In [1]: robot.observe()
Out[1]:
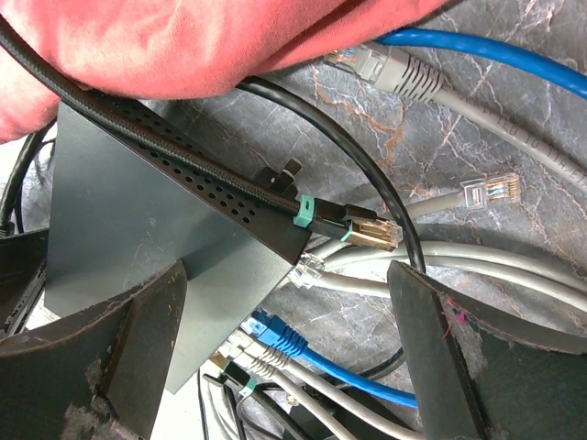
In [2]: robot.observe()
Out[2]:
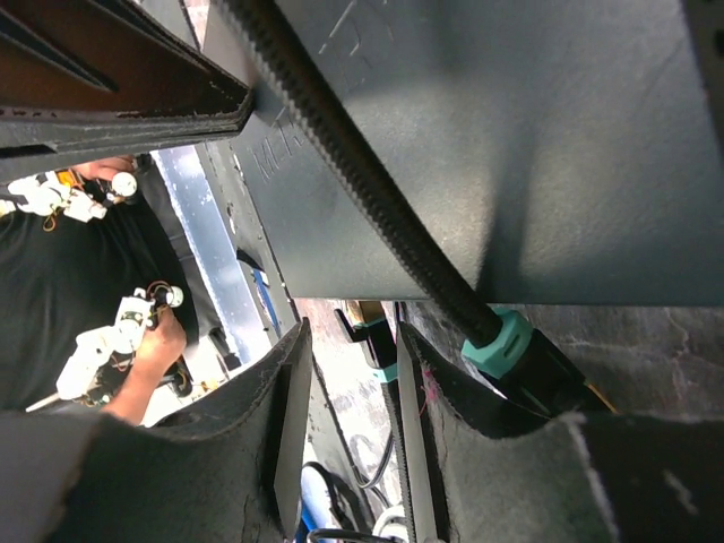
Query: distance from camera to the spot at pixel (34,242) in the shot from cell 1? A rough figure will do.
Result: The spot at pixel (34,242) in the shot from cell 1 sits about 20 centimetres away.
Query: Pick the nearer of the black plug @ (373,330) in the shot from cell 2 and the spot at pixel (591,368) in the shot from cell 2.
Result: That's the spot at pixel (591,368) in the shot from cell 2.
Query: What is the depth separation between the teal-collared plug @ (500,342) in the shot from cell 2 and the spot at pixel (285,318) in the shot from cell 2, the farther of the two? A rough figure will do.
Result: It's 25 centimetres farther away.
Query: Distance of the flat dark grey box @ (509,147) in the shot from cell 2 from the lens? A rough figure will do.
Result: Its depth is about 6 centimetres.
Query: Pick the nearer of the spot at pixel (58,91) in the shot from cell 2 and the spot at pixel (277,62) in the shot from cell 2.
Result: Looks like the spot at pixel (277,62) in the shot from cell 2.
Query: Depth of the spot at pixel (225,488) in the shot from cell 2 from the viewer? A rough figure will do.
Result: I'd estimate 5 centimetres.
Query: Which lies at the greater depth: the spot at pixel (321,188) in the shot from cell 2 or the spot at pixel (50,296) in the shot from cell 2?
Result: The more distant is the spot at pixel (50,296) in the shot from cell 2.
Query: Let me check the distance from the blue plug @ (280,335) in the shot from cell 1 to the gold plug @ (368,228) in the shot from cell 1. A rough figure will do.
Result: My estimate is 8 centimetres.
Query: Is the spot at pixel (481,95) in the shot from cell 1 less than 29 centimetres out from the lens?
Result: yes
